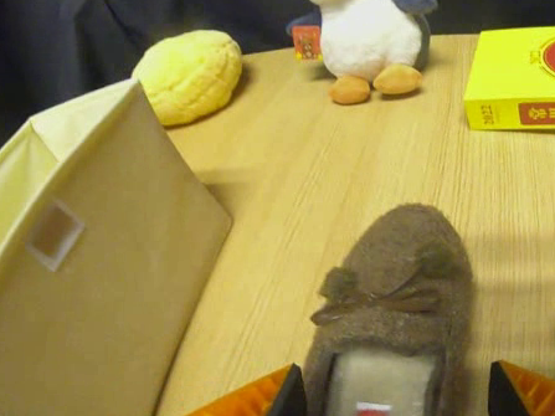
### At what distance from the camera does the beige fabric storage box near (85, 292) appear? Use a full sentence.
Seen from the camera, the beige fabric storage box near (85, 292) lies at a depth of 24cm.

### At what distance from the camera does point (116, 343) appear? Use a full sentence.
Seen from the camera, point (116, 343) lies at a depth of 26cm.

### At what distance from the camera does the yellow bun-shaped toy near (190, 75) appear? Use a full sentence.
Seen from the camera, the yellow bun-shaped toy near (190, 75) lies at a depth of 50cm.

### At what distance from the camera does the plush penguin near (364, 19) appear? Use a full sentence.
Seen from the camera, the plush penguin near (364, 19) lies at a depth of 39cm.

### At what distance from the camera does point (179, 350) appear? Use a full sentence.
Seen from the camera, point (179, 350) lies at a depth of 31cm.

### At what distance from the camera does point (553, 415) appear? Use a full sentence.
Seen from the camera, point (553, 415) lies at a depth of 8cm.

